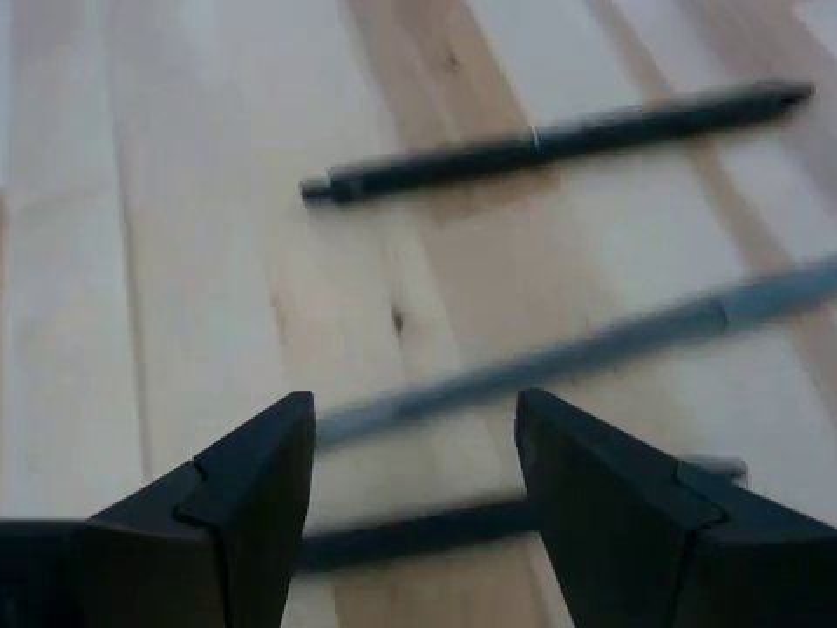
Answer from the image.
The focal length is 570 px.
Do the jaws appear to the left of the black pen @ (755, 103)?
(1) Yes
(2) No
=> (1) Yes
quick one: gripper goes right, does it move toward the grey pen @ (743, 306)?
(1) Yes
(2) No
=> (1) Yes
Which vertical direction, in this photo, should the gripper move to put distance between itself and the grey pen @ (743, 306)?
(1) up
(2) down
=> (2) down
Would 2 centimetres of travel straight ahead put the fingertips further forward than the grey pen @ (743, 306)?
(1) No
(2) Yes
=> (1) No
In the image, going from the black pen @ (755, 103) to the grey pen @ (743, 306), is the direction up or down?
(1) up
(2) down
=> (2) down
